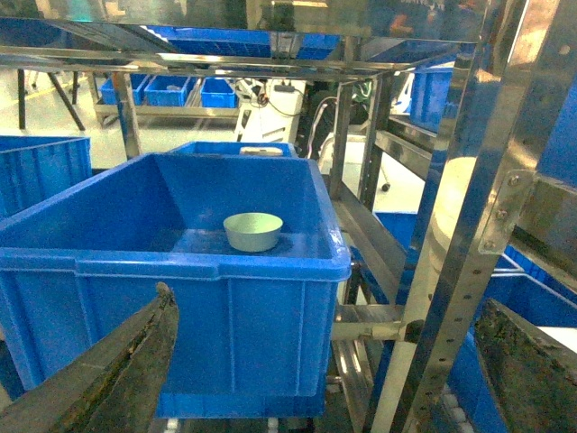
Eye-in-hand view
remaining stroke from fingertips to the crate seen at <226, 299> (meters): 0.170
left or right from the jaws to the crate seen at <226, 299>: left
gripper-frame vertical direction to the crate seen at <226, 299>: down
